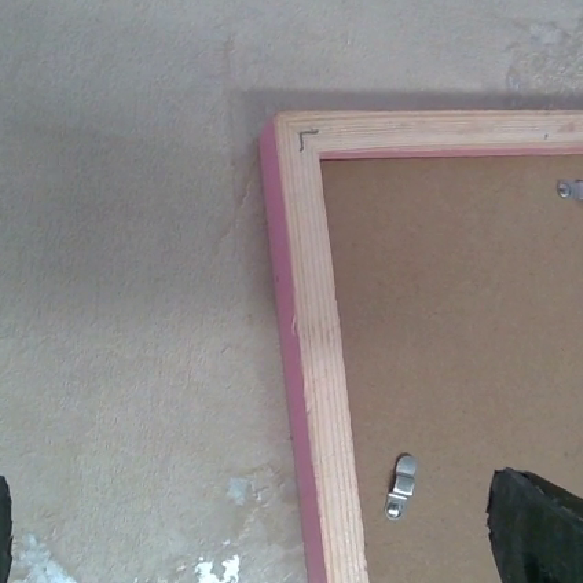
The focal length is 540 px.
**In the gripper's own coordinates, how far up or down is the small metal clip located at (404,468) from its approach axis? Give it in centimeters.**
6.4 centimeters down.

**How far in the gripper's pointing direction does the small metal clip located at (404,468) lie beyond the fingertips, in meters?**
0.083 meters.

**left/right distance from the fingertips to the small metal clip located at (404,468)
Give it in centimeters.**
5.7 centimeters to the right.

